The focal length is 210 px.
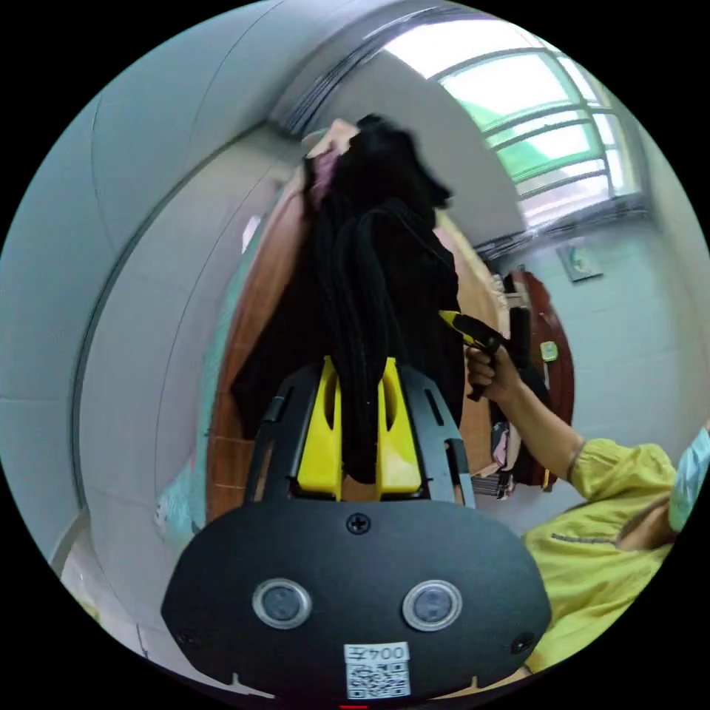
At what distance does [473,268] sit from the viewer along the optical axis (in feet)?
4.885

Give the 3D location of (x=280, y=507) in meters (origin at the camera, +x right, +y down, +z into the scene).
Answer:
(-0.022, 0.041, 0.049)

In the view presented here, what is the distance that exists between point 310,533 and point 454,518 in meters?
0.040

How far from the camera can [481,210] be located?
1.874 meters

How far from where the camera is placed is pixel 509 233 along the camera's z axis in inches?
81.97

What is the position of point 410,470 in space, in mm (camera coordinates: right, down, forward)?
(18, 38, 66)

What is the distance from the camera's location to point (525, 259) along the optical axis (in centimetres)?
218.9

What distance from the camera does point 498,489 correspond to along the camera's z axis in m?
1.492

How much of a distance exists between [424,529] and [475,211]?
3008 mm

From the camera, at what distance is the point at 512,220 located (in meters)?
1.867

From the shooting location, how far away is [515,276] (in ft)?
7.002

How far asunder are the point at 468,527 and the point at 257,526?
0.194ft

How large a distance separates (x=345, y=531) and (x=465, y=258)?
181.0 cm

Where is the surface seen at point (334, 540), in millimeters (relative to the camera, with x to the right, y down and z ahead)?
(-6, 46, 42)

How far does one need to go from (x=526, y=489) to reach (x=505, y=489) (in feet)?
1.727

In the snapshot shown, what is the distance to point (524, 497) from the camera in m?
1.551

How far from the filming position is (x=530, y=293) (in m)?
2.007
